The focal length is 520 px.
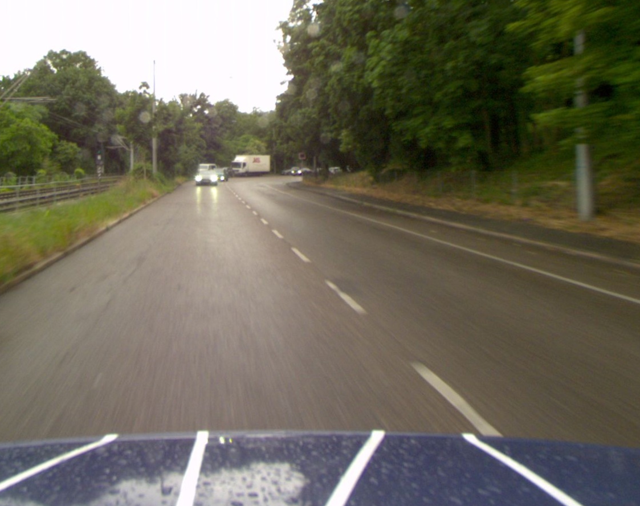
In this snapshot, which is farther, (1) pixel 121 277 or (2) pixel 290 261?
(2) pixel 290 261

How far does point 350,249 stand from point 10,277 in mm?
6534

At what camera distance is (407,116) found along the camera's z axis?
25.0 m

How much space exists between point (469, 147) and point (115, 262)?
13094 millimetres

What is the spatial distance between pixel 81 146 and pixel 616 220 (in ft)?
200

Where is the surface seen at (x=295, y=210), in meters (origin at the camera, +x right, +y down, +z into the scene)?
(-1.13, -1.65, 20.35)

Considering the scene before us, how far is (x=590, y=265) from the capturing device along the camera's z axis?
1018cm

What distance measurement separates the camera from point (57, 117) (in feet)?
213

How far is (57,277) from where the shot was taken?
7.73 metres

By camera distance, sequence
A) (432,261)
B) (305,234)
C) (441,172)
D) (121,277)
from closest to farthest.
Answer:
(121,277) < (432,261) < (305,234) < (441,172)

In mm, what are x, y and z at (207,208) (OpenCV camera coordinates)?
(-4847, -1843, 21301)

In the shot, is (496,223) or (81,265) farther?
(496,223)

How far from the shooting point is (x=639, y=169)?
1498cm

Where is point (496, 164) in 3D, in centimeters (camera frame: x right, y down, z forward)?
(676, -370, 2282)

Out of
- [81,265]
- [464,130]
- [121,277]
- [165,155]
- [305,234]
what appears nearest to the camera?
[121,277]

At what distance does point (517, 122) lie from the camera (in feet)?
71.6

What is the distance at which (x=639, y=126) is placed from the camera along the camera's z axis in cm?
1099

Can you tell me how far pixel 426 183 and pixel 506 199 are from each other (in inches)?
298

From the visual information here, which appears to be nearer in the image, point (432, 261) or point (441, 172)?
point (432, 261)

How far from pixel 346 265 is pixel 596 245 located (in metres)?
5.76

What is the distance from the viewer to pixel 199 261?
9249mm

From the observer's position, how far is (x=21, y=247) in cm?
722

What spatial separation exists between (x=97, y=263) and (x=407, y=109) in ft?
49.8
